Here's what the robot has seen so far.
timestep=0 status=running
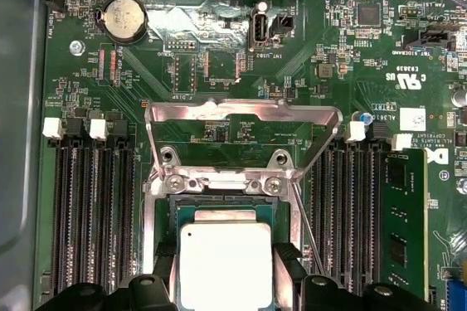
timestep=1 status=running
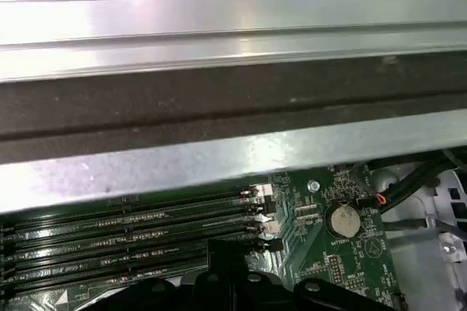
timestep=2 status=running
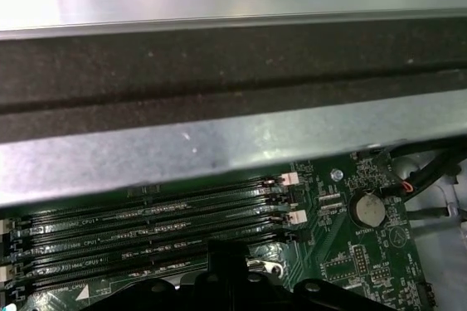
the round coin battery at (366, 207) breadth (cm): 2.2
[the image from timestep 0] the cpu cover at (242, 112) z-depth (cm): 16.2
